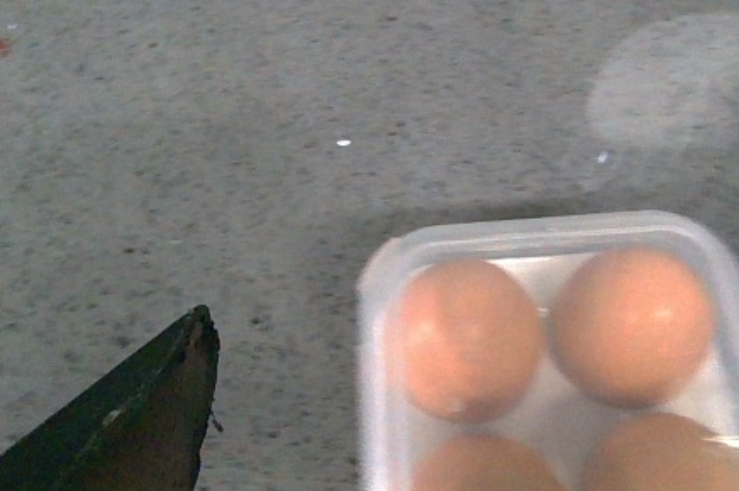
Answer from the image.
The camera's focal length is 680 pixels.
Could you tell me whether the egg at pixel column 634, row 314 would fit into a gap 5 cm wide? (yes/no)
Yes
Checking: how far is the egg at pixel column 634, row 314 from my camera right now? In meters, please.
0.164 m
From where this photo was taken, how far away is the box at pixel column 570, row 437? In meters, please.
0.167 m
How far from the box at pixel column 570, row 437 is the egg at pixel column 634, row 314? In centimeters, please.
3.5 cm
